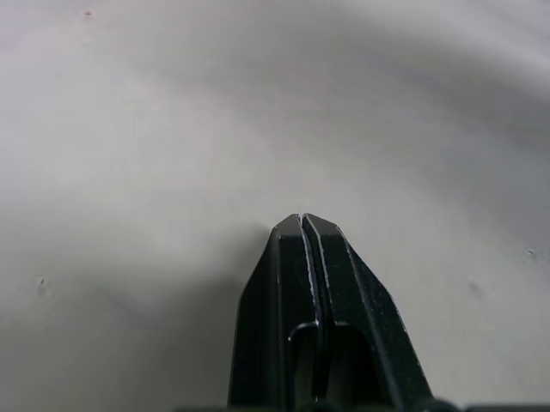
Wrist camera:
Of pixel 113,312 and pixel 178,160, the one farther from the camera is pixel 178,160.
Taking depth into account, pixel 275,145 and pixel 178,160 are 4.2 centimeters apart.
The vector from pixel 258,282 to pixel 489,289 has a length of 10.1 centimeters.
